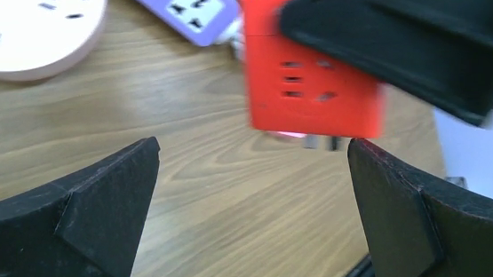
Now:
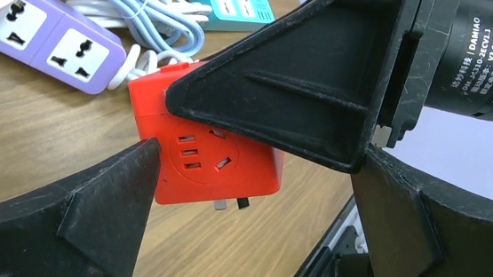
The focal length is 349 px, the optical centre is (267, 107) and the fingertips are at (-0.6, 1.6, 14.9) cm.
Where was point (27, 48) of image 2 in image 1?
out of view
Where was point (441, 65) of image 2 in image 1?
out of view
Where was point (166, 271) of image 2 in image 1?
[241, 229]
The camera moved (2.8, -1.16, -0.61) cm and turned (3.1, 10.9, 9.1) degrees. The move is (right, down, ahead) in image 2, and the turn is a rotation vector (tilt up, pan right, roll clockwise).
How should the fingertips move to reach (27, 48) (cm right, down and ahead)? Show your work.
Match in image 1: out of view, so can't triangulate
Estimated depth: about 25.2 cm
Right of the camera: about -17.5 cm
Down from the camera: about -4.3 cm
Offset = (right, down, depth) - fingertips = (-17.5, -4.3, 25.2) - (-0.6, 1.6, 14.9) = (-16.9, -5.9, 10.3) cm
Would the fingertips close on that exact spot? no
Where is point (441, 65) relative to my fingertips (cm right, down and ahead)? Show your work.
Match in image 1: out of view, so can't triangulate
Estimated depth: about 14.1 cm
Right of the camera = (x - centre x) * depth / focal length = (441 - 267) * 14.1 / 349 = 7.0 cm
Down from the camera = (y - centre y) * depth / focal length = (65 - 107) * 14.1 / 349 = -1.7 cm
Offset = (right, down, depth) - fingertips = (7.0, -1.7, 14.1) - (-0.6, 1.6, 14.9) = (7.6, -3.3, -0.8) cm
Would the fingertips close on that exact spot? no
